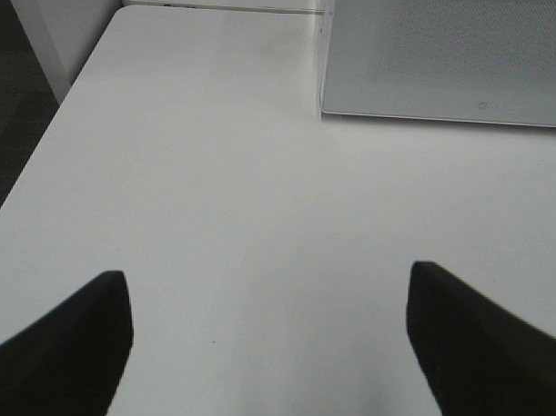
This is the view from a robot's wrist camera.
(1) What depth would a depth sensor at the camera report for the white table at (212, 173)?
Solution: about 47.4cm
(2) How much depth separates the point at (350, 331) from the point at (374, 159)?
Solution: about 12.4cm
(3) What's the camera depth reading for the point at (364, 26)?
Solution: about 42.2cm
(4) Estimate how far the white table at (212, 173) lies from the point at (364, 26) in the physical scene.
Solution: about 21.0cm
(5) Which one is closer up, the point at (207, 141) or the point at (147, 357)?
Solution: the point at (147, 357)
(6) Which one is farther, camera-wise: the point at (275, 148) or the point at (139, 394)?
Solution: the point at (275, 148)
